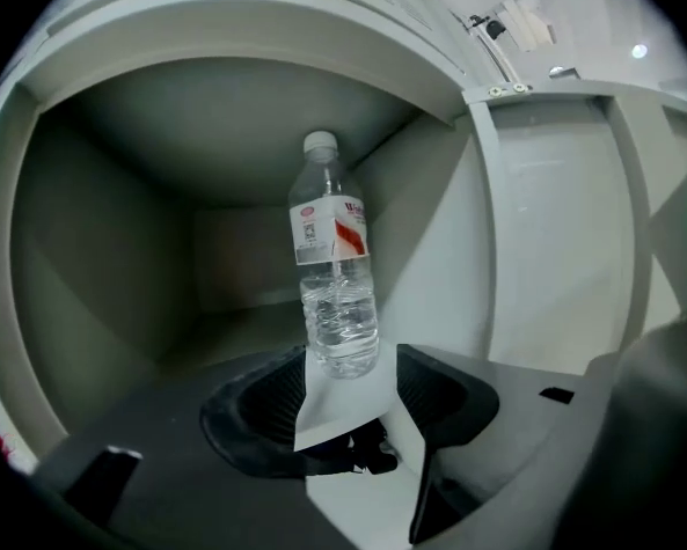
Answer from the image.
Q: distance camera the bottle at pixel [335, 272]
(Unit: millimeters)
A: 136
Q: Quick one: depth of the spot at [404, 332]? (Unit: millimeters)
A: 178
Q: What's the straight distance from the spot at [318, 407] over to the bottle at pixel [335, 272]? (Unit: millimeters)
A: 109
Q: Would you say the spot at [393, 188] or the spot at [429, 381] is farther from the camera?
A: spot at [393, 188]
Q: If you stretched a string from the spot at [393, 188] straight to the spot at [422, 251], how long would it be? (Unit: millimeters)
A: 75
Q: Camera-to-spot at [318, 407] range? (Unit: millimeters)
A: 121
Q: Identify the one closer to the camera: the spot at [422, 251] or the spot at [261, 314].
A: spot at [422, 251]
